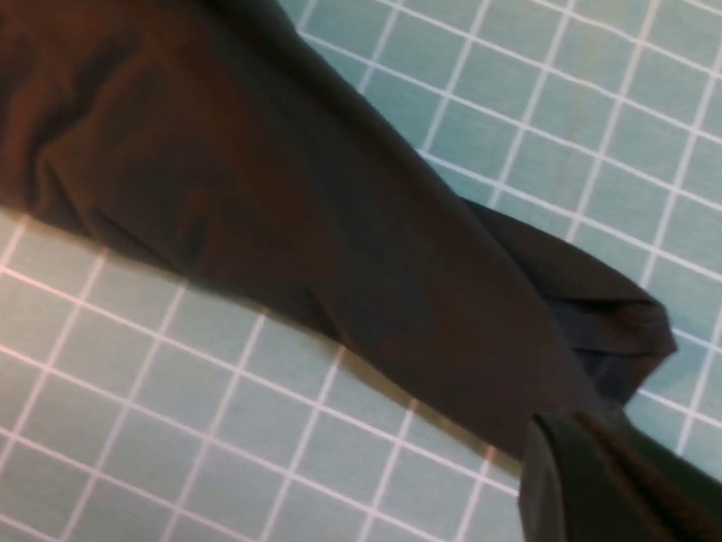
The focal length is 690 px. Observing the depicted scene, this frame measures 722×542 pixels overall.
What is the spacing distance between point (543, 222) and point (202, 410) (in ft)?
0.73

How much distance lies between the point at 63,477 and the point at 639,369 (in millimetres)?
317

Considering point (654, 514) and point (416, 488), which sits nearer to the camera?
point (654, 514)

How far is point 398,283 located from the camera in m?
0.38

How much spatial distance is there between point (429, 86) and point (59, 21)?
0.22 m

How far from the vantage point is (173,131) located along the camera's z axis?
389 mm

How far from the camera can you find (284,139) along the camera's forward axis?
391 millimetres

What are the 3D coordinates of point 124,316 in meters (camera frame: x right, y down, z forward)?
(-0.131, 0.025, 0.378)

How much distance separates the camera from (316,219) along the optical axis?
38.1 centimetres

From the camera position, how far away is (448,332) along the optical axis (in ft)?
1.24

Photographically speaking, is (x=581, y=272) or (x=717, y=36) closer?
(x=581, y=272)

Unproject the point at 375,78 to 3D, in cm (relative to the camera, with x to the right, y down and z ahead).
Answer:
(0.8, -11.5, 41.8)

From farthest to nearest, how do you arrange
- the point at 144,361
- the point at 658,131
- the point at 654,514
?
the point at 658,131 > the point at 144,361 > the point at 654,514

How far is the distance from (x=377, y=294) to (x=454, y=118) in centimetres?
12.1

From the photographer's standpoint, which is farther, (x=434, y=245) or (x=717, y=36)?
(x=717, y=36)

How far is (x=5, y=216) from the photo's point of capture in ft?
1.25

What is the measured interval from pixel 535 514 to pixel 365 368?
286 millimetres

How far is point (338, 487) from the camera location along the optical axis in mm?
374

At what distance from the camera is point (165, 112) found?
15.36 inches

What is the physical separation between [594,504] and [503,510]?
31.6 centimetres

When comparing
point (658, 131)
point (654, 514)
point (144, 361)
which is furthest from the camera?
point (658, 131)

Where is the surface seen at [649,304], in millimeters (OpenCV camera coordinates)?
(157, 18, 387)

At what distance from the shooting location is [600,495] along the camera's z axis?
0.09m
